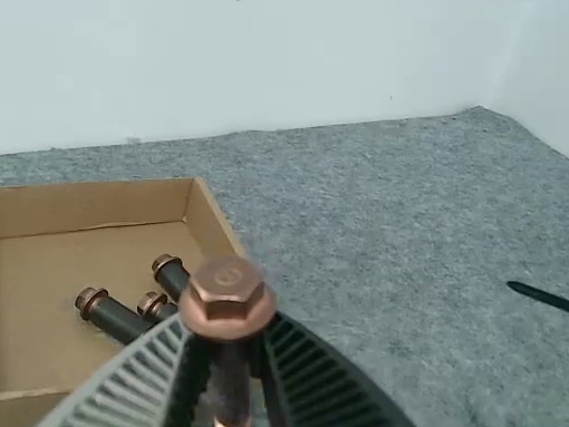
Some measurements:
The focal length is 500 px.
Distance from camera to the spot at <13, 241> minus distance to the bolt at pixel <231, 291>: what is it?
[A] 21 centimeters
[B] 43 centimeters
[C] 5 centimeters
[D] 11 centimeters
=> [A] 21 centimeters
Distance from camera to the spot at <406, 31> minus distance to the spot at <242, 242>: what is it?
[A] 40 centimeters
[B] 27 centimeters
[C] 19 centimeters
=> [C] 19 centimeters
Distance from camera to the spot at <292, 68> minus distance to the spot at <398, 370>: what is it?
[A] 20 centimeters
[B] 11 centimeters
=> [A] 20 centimeters
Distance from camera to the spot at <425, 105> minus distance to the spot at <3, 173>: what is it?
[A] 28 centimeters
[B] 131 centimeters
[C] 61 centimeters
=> [A] 28 centimeters
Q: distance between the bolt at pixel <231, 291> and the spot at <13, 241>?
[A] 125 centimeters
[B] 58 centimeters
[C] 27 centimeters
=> [C] 27 centimeters
